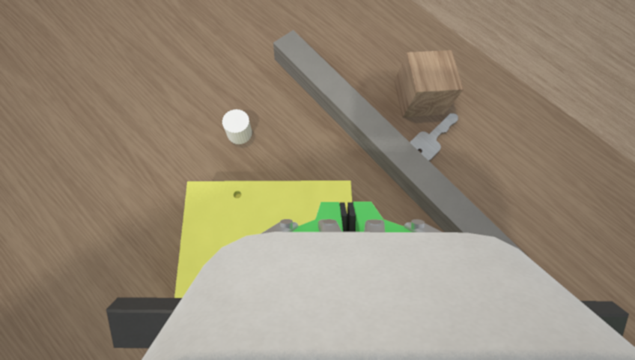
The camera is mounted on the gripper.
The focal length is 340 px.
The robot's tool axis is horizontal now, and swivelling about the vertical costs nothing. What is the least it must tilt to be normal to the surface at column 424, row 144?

90°

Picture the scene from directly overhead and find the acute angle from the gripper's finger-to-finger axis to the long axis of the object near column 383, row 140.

48°

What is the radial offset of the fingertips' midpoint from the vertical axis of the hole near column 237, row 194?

0.07 m

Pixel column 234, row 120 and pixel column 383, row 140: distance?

0.11 m

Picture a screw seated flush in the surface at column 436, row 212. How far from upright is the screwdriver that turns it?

90°

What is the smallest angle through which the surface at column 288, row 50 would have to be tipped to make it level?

1°

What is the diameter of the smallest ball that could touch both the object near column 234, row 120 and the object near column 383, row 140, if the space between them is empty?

0.06 m

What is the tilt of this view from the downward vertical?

21°

